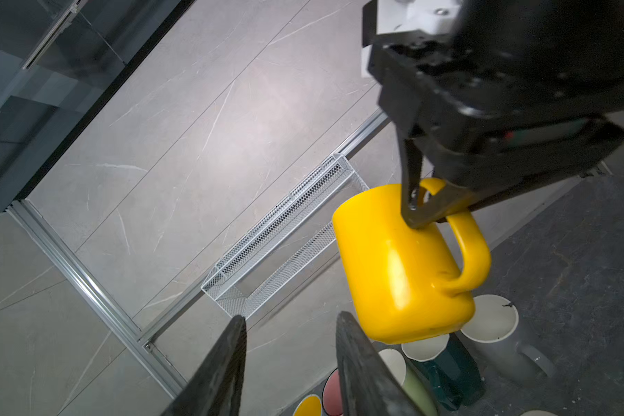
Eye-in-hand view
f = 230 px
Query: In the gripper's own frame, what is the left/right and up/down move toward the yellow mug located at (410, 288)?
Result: Right by 0.072 m; down by 0.021 m.
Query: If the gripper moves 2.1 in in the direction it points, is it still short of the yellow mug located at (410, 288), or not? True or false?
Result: False.
